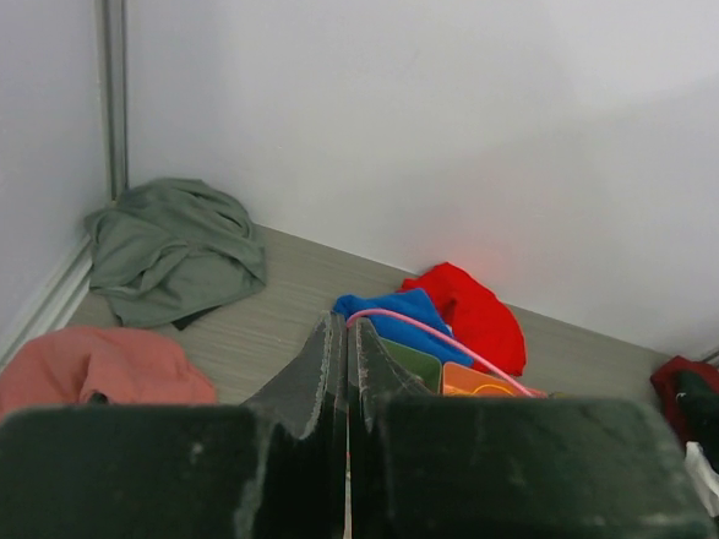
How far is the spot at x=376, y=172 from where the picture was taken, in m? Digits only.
0.764
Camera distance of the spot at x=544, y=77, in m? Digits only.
0.628
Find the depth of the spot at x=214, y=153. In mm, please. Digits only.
771
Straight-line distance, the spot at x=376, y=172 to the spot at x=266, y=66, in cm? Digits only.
22.6
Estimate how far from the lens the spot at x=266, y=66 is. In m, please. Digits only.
0.659
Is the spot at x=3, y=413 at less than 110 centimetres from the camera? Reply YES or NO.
YES
